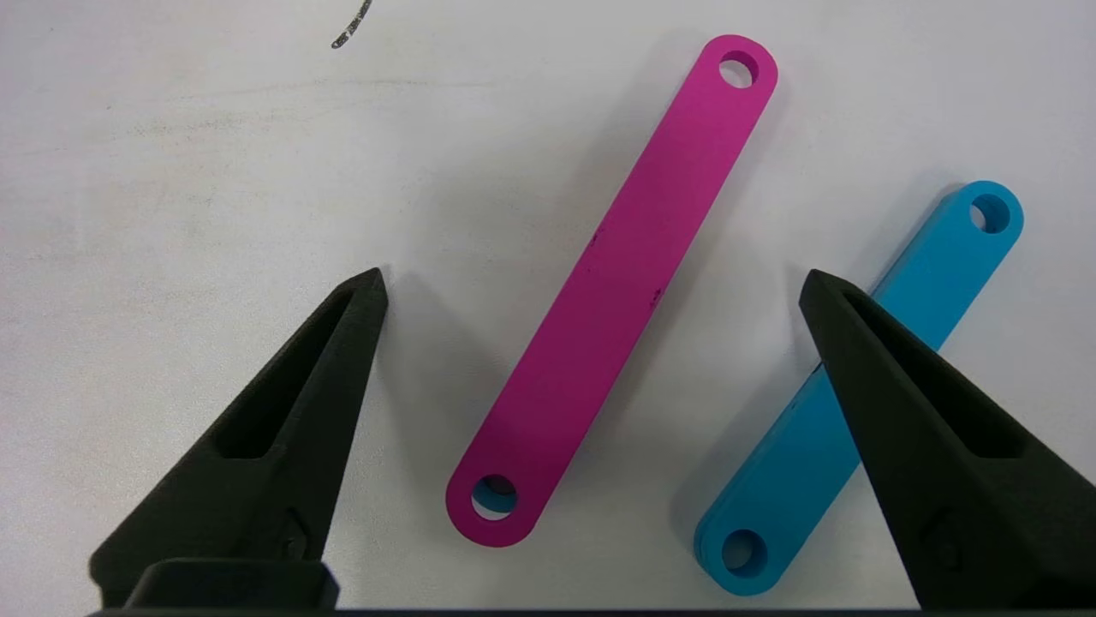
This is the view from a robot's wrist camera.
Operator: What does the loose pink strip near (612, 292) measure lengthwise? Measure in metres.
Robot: 0.131 metres.
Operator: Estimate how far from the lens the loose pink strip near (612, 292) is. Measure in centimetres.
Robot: 12.1 centimetres.
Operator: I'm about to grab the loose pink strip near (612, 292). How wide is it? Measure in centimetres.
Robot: 2.0 centimetres.
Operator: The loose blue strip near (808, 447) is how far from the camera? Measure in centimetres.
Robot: 12.2 centimetres.
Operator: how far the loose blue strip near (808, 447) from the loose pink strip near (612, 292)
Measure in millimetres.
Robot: 55 millimetres.
